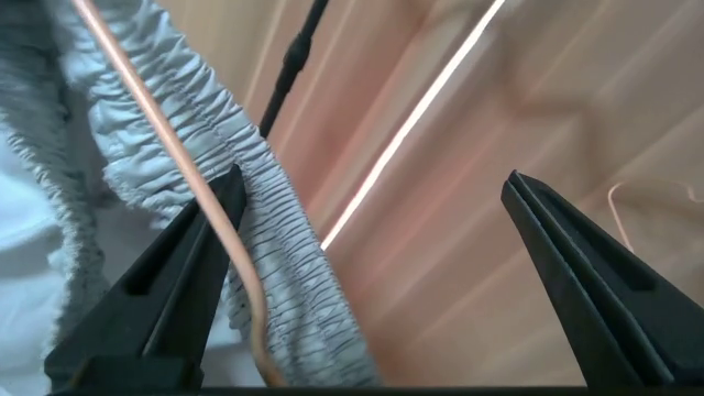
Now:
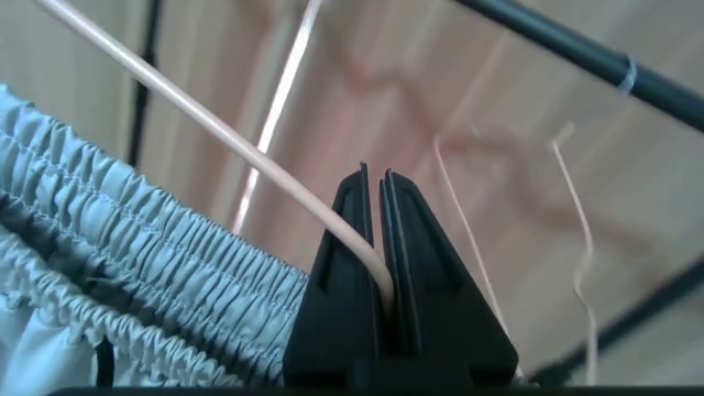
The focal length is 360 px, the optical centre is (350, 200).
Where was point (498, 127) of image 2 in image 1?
out of view
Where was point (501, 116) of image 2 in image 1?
out of view
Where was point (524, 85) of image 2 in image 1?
out of view
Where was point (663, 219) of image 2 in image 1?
out of view
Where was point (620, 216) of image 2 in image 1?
out of view
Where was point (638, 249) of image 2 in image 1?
out of view
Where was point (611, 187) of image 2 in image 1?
out of view
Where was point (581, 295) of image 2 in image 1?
out of view
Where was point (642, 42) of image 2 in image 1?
out of view
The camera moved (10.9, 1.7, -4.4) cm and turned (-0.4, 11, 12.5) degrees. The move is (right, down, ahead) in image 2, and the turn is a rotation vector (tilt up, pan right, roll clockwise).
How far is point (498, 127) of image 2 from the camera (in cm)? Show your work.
In image 1: out of view, so can't triangulate
Depth ≈ 48.4 cm
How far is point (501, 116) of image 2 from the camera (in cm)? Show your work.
In image 1: out of view, so can't triangulate
Depth ≈ 47.6 cm
